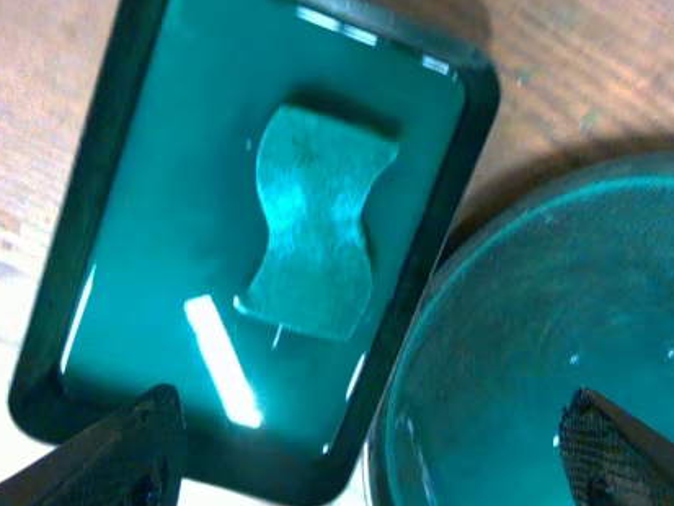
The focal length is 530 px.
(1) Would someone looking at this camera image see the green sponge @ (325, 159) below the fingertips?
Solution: No.
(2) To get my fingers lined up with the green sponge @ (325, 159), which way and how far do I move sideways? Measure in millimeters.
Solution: 25 mm left.
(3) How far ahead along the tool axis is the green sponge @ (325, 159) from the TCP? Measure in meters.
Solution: 0.193 m.
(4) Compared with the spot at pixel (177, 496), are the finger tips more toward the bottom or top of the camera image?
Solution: Top.
